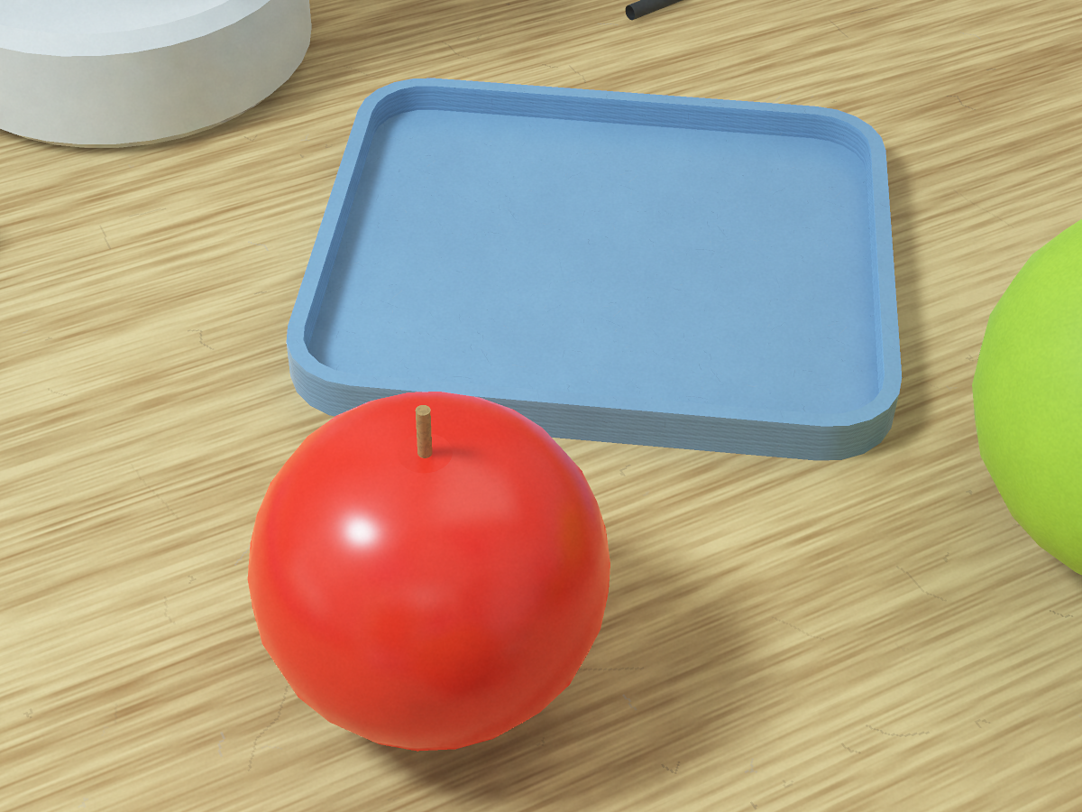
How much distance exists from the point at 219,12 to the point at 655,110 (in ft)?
0.385

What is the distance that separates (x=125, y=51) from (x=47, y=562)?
0.478 feet

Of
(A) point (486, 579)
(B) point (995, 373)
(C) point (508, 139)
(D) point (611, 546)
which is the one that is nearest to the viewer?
(A) point (486, 579)

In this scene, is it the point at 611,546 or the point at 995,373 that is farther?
the point at 611,546

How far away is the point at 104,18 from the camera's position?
1.396 feet

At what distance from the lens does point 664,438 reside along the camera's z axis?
0.366m

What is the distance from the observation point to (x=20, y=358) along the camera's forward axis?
38.5 centimetres

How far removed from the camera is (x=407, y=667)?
0.896 feet

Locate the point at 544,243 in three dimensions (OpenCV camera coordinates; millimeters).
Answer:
(1, -41, 414)

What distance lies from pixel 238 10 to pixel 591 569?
0.707 ft

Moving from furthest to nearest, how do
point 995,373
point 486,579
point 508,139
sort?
point 508,139 → point 995,373 → point 486,579

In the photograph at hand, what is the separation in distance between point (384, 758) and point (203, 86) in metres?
0.206

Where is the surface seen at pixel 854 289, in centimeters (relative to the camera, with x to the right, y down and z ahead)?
(7.6, -2.8, 40.3)

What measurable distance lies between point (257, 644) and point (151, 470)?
5.5cm

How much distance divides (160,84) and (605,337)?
0.455 ft

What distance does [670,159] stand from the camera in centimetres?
44.0

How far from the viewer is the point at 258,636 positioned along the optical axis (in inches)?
12.95

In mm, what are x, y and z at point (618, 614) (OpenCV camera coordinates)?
(16, 42, 334)

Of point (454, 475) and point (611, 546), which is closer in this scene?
point (454, 475)

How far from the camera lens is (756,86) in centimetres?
47.1

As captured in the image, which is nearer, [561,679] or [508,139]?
[561,679]

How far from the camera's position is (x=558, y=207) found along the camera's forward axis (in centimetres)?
42.4

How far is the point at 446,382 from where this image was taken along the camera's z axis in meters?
0.366
